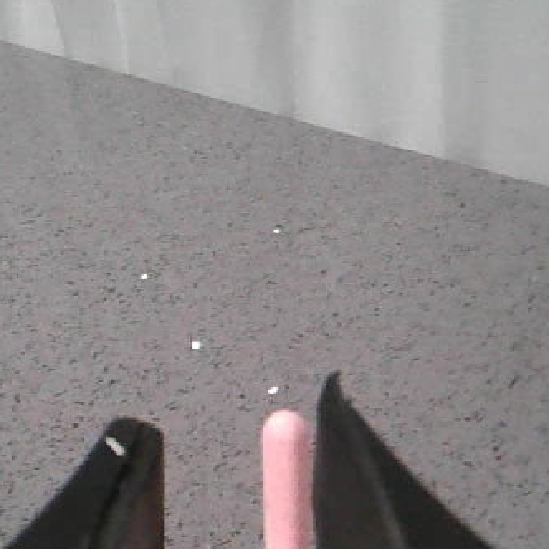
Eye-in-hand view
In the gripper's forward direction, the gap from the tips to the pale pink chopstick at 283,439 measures 2.4 cm.
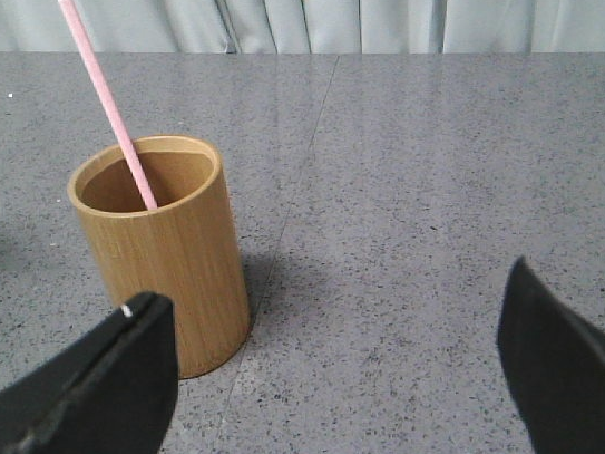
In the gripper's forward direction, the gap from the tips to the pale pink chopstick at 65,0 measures 22.2 cm.
